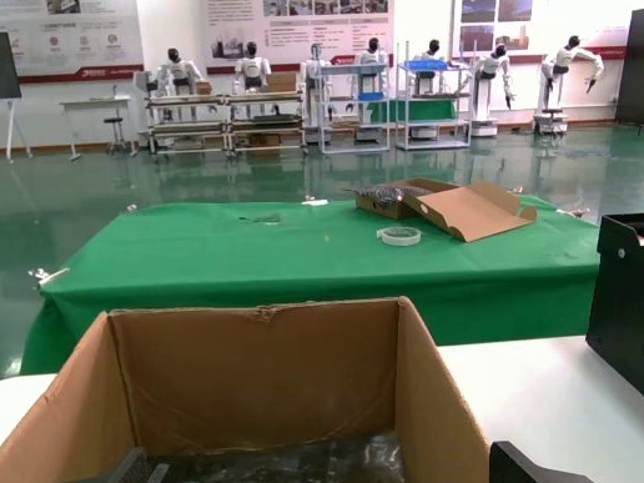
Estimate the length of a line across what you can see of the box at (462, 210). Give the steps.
Physical size ≈ 43.7 cm
Endpoints: (358, 206), (536, 214)
Apparent size = √((536 − 358)² + (214 − 206)²) = 178 px
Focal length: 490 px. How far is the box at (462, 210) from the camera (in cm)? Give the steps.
Distance = focal length × physical size ÷ apparent size = 490 × 43.7 ÷ 178 = 120.3 cm
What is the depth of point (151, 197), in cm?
476.7
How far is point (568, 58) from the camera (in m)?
6.573
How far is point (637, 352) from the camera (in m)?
0.513
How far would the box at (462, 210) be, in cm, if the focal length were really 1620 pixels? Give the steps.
Distance = focal length × physical size ÷ apparent size = 1620 × 43.7 ÷ 178 = 397.7 cm
